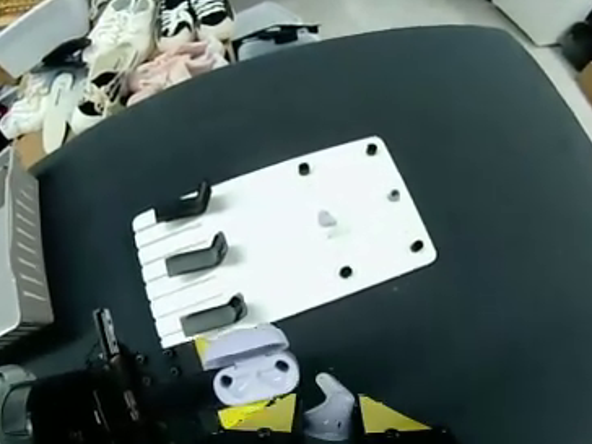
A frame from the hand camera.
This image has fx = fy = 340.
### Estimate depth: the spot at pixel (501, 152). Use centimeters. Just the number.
39.0

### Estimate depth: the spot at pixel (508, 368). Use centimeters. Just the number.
30.0

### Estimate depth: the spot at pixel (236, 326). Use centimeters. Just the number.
31.8

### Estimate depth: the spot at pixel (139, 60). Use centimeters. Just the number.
73.1

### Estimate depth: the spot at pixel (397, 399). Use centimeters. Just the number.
29.6

